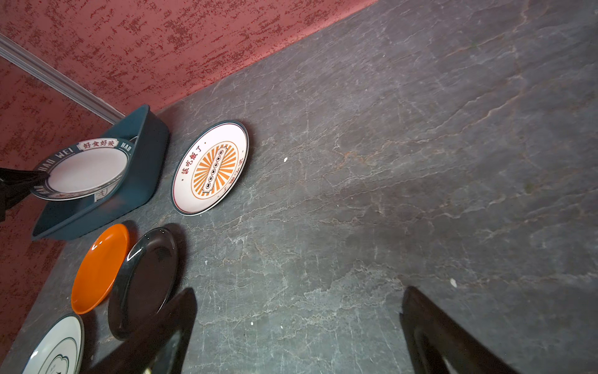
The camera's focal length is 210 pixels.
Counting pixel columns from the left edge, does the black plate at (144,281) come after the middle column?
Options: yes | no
no
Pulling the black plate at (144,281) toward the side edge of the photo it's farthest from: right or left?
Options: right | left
right
